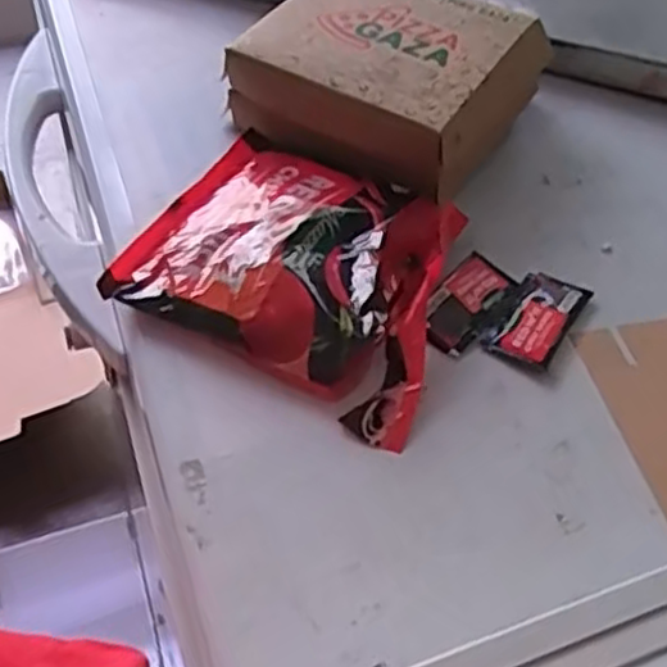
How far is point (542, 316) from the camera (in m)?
0.486
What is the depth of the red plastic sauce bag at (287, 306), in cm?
48.9
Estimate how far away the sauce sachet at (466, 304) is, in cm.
49.0
